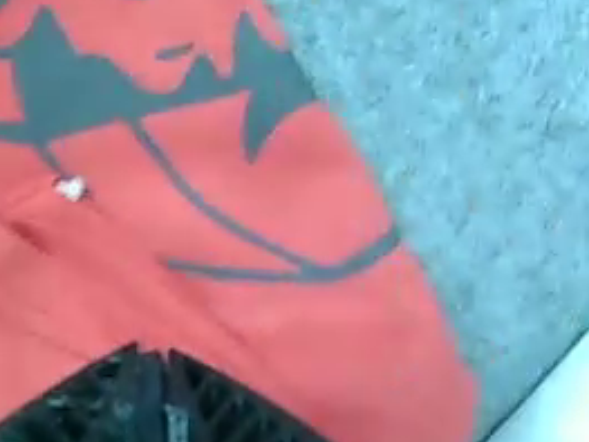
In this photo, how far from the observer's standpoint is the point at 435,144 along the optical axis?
0.257m

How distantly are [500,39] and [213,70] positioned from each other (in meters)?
0.074

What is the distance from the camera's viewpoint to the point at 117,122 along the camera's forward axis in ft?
0.760

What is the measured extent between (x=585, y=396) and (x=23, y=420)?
0.180 meters

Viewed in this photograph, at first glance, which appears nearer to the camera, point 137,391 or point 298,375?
point 137,391

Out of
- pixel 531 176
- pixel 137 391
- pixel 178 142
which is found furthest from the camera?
pixel 531 176

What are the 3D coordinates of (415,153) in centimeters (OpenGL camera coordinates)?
(3.0, 1.7, -25.6)

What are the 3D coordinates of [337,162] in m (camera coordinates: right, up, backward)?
(0.010, 0.014, -0.249)

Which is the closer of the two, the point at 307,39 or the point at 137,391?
the point at 137,391

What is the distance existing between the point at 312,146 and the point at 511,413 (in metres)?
0.092

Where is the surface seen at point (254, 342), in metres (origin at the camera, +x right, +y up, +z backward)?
(-0.010, -0.030, -0.249)

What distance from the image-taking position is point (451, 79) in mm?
256

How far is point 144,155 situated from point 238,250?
0.032 m

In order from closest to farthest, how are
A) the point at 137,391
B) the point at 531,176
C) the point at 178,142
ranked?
the point at 137,391, the point at 178,142, the point at 531,176

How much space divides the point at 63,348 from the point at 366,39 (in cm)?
10.3

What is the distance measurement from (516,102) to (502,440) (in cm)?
8.6

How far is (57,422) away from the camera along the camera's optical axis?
115 mm

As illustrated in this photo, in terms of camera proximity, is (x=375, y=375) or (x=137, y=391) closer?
(x=137, y=391)

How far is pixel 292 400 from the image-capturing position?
253mm

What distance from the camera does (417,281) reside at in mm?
260

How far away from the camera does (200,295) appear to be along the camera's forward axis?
0.243 meters

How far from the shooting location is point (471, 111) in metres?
0.259

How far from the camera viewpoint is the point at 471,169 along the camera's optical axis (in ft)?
0.857
